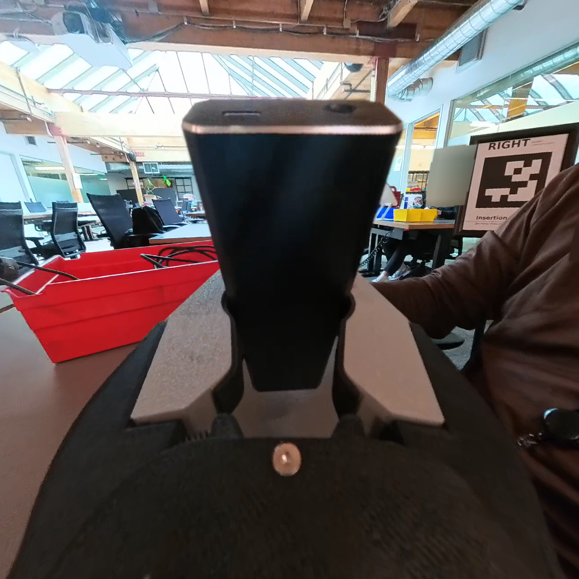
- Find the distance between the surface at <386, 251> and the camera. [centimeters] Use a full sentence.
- The distance from the camera to the surface at <386, 251> is 267.5cm.
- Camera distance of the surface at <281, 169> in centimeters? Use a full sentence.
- From the lens, the surface at <281, 169> is about 6.2cm away.
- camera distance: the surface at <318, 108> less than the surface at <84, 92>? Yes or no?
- Yes.
